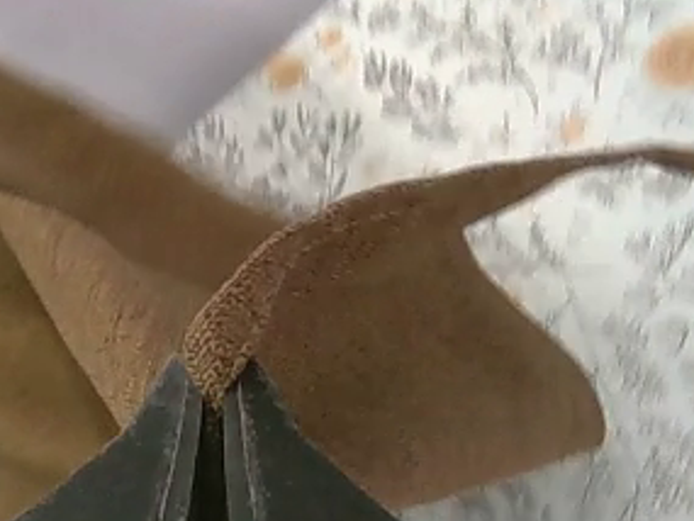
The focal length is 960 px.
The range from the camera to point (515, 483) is 44.6cm.
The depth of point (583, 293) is 47.9cm.
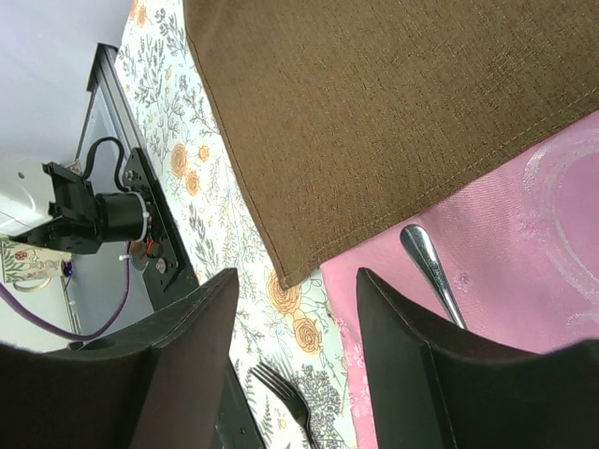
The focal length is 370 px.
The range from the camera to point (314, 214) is 27.0cm.
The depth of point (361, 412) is 23.0cm.
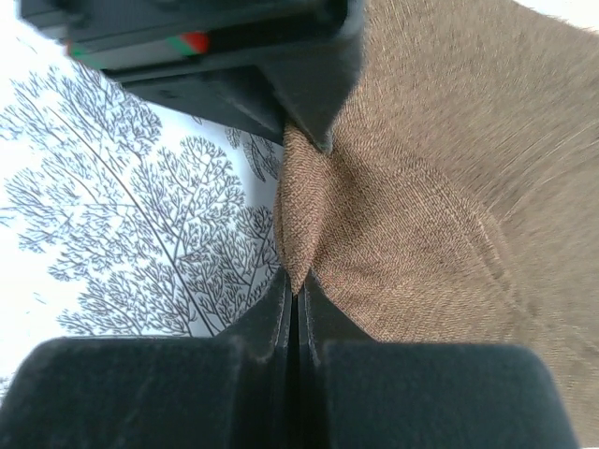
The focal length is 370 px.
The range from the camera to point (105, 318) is 13.9cm.
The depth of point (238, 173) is 15.4cm.
